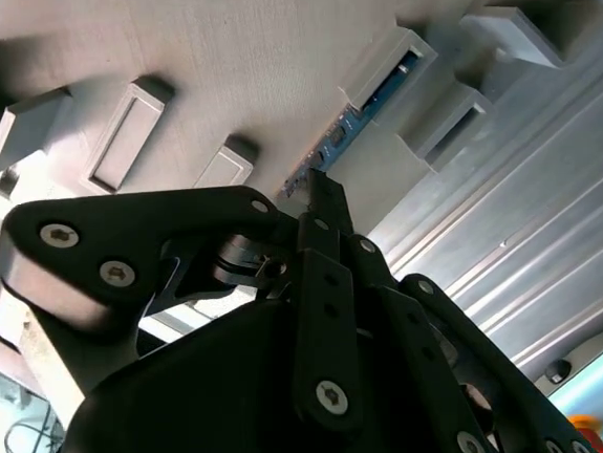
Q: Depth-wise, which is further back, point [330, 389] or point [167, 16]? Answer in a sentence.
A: Point [167, 16] is deeper.
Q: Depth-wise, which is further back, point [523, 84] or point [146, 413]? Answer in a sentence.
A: Point [523, 84] is deeper.
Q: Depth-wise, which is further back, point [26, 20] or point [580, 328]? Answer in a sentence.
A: Point [580, 328] is deeper.
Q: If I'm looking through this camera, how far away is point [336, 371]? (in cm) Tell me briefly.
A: Estimated at 7.2 cm.
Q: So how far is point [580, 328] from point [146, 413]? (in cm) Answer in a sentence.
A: It comes to 29.2 cm.
